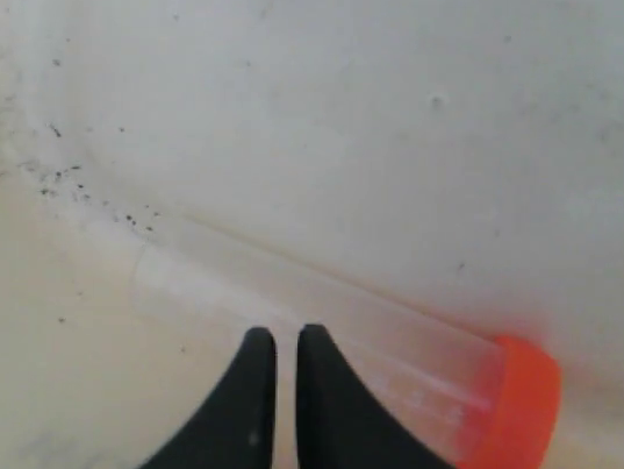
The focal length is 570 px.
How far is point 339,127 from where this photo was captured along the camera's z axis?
13.7cm

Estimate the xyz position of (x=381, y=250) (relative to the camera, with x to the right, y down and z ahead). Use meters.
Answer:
(0.018, 0.004, 0.149)

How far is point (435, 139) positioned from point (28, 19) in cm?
10.8

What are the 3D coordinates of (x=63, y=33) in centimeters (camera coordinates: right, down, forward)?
(-6.5, -5.2, 14.6)

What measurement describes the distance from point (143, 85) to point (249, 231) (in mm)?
47

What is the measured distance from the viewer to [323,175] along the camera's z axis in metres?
0.14

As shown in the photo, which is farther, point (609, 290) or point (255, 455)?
point (609, 290)

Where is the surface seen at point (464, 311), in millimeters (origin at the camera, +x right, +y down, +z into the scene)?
(39, 20, 151)

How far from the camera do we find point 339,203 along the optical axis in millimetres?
146

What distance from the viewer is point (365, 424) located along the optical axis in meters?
0.08

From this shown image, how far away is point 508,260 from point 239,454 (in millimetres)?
91

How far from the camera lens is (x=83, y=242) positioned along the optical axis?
0.17 meters

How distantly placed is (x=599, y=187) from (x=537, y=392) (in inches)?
2.05

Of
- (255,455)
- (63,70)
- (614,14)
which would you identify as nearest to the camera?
(255,455)

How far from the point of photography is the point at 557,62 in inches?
4.68

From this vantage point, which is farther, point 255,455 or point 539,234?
point 539,234

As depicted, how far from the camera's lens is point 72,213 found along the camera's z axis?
167 mm

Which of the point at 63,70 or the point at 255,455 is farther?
the point at 63,70

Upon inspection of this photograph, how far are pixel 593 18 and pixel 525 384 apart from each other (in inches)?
3.34

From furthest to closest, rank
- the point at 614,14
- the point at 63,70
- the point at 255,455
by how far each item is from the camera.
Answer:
the point at 63,70 > the point at 614,14 > the point at 255,455

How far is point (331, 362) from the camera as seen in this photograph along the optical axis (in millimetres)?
100

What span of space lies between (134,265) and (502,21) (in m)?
0.12

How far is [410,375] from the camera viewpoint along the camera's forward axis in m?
0.16
